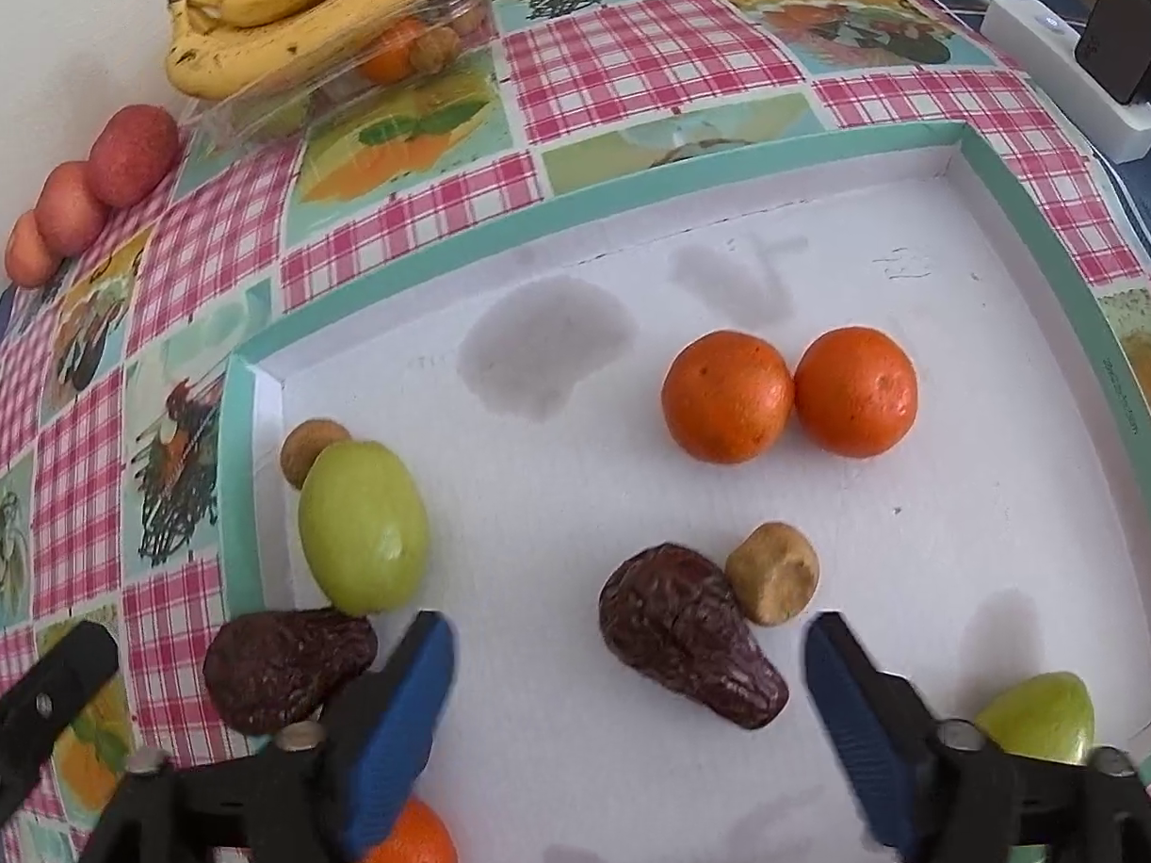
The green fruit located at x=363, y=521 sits 14 centimetres from the camera.
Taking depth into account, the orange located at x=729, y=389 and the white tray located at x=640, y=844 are 13 centimetres apart.
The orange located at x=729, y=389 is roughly 3 centimetres across.
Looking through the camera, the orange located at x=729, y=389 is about 14 centimetres away.
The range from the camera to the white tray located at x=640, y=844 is 14 centimetres.
